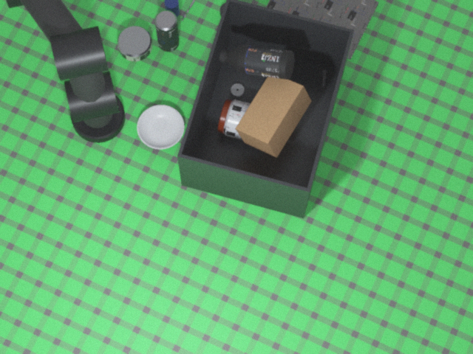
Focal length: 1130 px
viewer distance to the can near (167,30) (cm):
265
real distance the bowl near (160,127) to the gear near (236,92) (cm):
20
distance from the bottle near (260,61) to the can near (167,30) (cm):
26
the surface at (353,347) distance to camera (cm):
256
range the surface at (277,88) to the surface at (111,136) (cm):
43
